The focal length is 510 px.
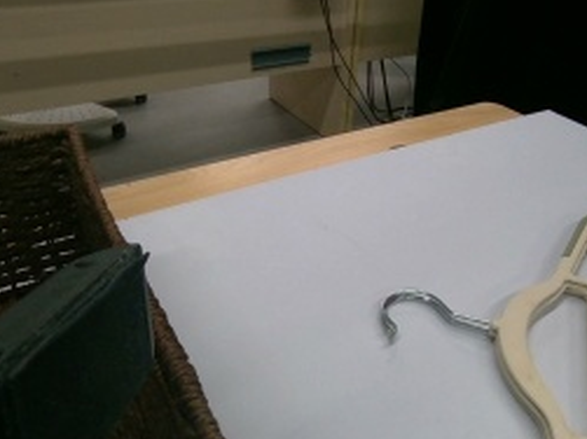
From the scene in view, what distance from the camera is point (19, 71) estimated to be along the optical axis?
4.338 feet

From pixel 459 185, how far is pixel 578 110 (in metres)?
0.91

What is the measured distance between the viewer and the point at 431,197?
50.4 cm

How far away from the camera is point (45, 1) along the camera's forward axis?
1273 millimetres

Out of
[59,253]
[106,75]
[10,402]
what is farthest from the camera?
[106,75]

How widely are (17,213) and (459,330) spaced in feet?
1.03

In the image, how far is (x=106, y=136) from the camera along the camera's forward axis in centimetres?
195.2

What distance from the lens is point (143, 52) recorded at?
4.727 feet

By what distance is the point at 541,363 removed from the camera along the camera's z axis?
32.9 cm

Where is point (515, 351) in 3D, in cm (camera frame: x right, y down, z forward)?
(15.0, 8.9, 33.0)

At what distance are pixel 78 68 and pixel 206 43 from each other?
0.36 m

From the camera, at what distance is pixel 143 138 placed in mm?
1949

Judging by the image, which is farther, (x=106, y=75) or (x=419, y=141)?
(x=106, y=75)

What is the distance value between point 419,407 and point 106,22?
135.1cm

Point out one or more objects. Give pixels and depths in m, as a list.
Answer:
- hook [433, 302]: 0.375 m

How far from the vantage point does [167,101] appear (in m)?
2.25

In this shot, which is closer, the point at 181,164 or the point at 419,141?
the point at 419,141

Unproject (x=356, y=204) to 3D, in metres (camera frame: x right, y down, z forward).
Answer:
(0.062, -0.015, 0.490)
